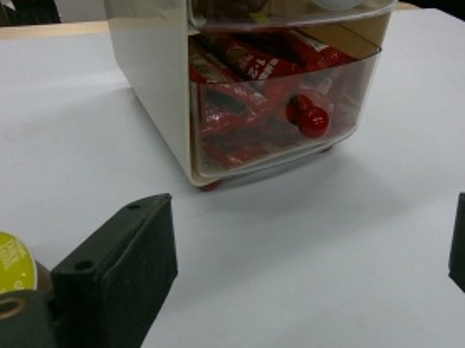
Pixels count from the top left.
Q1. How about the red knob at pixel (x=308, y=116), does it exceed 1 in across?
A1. No.

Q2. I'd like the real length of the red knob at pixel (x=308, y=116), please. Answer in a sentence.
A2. In the real world, the longest dimension of the red knob at pixel (x=308, y=116) is about 27 mm.

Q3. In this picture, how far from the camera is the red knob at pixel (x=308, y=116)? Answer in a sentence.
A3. The z-distance from the camera to the red knob at pixel (x=308, y=116) is 194 mm.

